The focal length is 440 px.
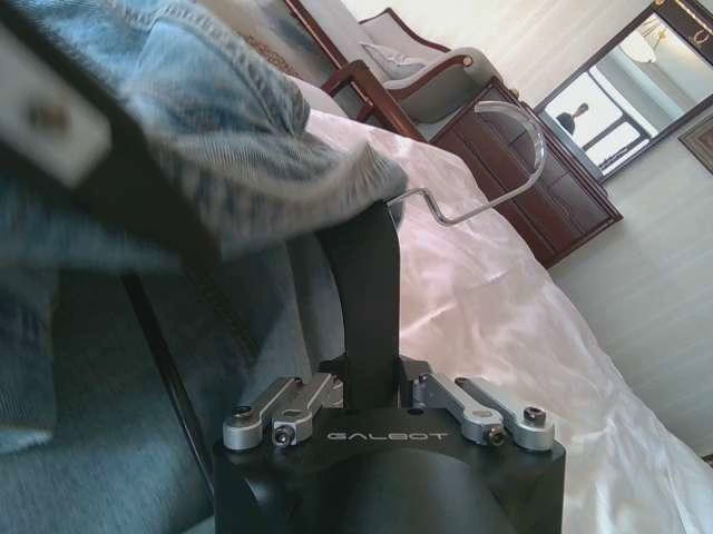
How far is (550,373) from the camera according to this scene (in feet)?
2.68

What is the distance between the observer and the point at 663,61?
270.4 cm

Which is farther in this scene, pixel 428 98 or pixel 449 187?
pixel 428 98

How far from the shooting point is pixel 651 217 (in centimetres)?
288.3

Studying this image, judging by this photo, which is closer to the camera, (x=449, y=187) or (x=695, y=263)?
(x=449, y=187)

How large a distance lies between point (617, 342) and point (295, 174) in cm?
354.5

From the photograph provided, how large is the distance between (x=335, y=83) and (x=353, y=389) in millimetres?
1573

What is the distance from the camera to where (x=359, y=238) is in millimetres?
193

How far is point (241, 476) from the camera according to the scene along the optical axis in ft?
0.34

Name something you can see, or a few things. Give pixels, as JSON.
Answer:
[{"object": "clothes hanger", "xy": [481, 210]}]

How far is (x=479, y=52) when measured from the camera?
8.600 ft

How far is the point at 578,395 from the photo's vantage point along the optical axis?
872 millimetres

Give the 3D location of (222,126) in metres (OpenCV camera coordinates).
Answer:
(-0.051, -0.056, 0.171)

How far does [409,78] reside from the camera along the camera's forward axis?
2784mm

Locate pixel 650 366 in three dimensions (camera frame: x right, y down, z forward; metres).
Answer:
(2.090, 0.681, 3.013)

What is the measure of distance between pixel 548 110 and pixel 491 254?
2585 millimetres

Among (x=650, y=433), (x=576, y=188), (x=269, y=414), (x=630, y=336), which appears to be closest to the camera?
(x=269, y=414)

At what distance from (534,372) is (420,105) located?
2.63 metres
